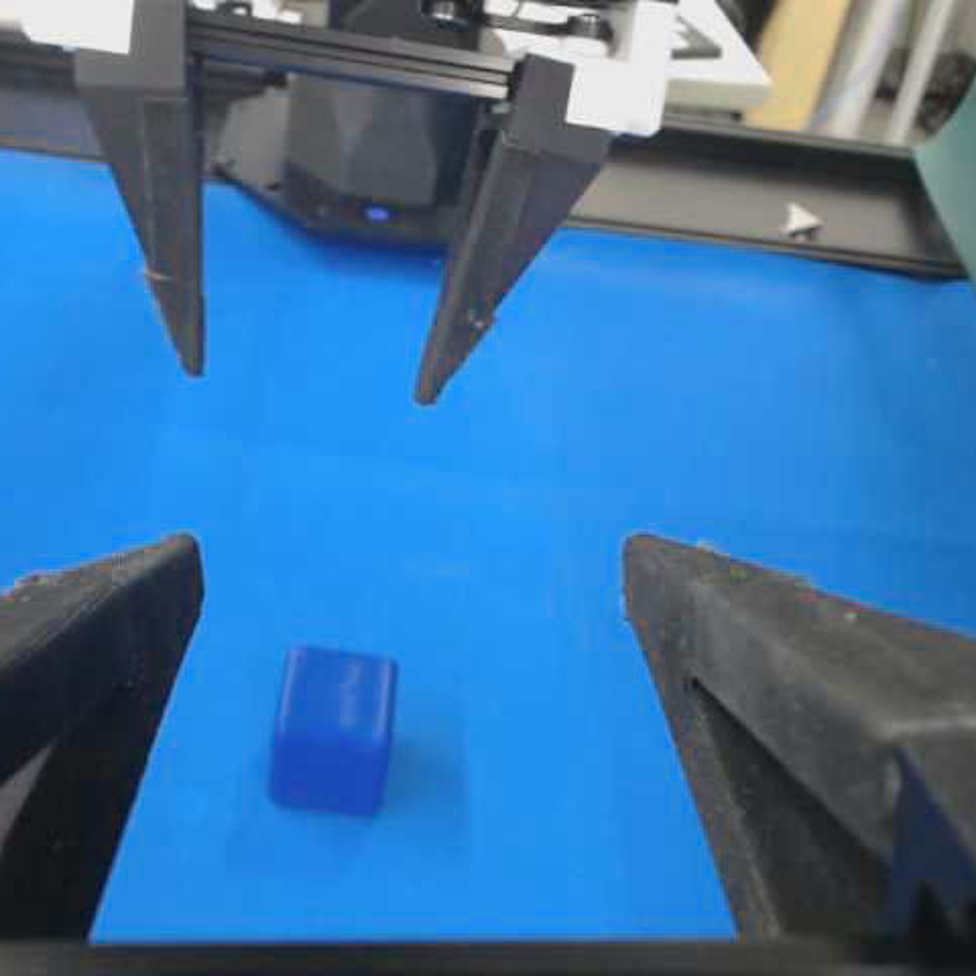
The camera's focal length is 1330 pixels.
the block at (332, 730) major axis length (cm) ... 5
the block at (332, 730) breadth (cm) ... 4
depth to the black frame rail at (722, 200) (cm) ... 82
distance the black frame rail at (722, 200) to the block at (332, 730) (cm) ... 53
